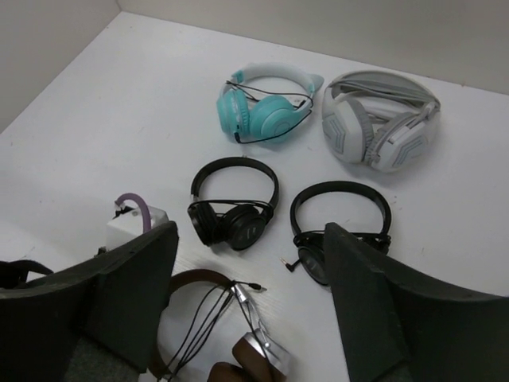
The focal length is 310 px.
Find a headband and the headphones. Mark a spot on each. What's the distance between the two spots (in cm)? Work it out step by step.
Headband: pixel (221, 163), depth ≈ 55.5 cm
Headphones: pixel (378, 91), depth ≈ 54.0 cm
Difference across the image ≈ 30.2 cm
Depth difference = 55.5 - 54.0 = 1.5 cm
Total distance = √(difference across the image² + depth difference²) = √(30.2² + 1.5²) = 30.2 cm
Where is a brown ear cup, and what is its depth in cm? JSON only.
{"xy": [253, 362], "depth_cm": 35.7}
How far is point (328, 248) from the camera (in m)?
0.138
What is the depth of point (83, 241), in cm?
53.0
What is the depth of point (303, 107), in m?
0.557
